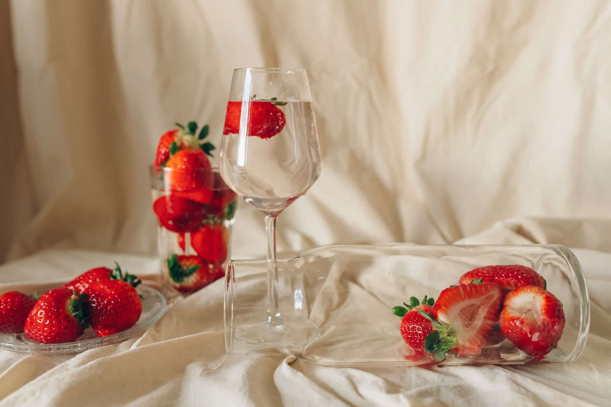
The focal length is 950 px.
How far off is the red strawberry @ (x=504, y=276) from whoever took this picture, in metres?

0.671 m.

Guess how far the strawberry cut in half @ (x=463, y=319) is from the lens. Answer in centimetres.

64.0 cm.

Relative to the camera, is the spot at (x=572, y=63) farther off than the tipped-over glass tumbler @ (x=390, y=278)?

Yes.

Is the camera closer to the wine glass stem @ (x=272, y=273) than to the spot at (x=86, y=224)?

Yes.

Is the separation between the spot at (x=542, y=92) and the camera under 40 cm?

No.

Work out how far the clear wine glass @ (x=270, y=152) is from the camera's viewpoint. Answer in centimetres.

68.9 cm.

